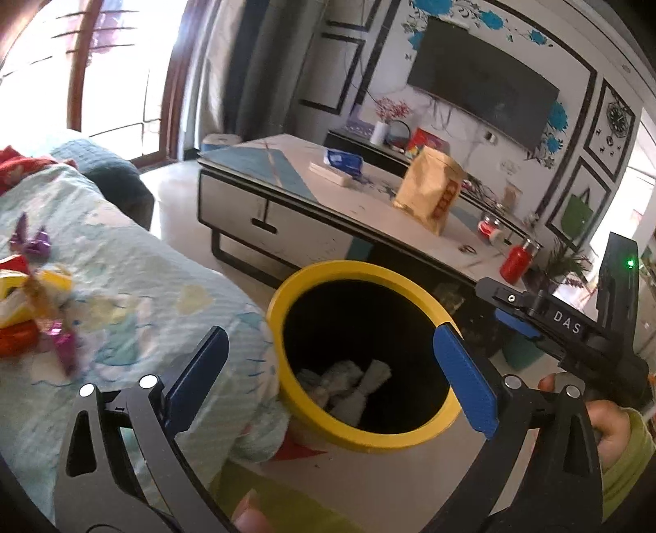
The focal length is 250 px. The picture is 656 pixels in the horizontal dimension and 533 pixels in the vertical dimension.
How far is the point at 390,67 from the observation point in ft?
5.483

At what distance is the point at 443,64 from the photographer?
1431mm

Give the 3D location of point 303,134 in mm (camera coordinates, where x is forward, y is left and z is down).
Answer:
(2266, 247, -1246)

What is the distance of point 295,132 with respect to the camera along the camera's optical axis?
2.276 metres

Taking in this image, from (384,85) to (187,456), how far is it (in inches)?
95.31

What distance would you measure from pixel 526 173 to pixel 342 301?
2268 mm

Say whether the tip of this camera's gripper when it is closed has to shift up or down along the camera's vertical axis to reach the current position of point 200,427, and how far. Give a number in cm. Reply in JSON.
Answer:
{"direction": "down", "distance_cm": 6.8}

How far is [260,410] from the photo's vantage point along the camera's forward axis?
0.567 ft

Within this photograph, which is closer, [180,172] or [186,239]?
[186,239]

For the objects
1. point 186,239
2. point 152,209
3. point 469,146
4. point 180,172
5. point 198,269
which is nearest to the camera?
point 198,269

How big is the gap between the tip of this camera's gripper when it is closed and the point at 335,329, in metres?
0.307

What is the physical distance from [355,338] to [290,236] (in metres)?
0.463

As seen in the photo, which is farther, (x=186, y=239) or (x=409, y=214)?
(x=186, y=239)

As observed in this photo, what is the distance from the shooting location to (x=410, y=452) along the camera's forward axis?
23.45 inches

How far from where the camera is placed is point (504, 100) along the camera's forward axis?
4.474ft

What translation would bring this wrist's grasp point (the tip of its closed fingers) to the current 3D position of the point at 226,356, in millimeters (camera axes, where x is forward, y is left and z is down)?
(-27, 46, 9)

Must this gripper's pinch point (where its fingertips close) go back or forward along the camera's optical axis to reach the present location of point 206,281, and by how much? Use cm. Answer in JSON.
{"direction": "forward", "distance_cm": 7.9}

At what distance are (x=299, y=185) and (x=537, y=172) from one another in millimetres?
2157

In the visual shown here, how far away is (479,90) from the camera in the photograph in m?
1.421

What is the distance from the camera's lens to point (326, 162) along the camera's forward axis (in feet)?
3.105

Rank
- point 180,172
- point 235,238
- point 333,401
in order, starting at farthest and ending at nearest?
point 180,172 → point 235,238 → point 333,401

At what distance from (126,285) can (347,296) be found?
12.03 inches

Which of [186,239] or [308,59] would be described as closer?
[186,239]

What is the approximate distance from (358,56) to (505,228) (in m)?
1.932

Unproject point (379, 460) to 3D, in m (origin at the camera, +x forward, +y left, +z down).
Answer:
(0.562, -0.149, 0.586)

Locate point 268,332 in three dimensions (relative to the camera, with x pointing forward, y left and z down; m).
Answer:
(0.204, 0.050, 0.060)

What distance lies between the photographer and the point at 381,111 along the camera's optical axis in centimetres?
180.0
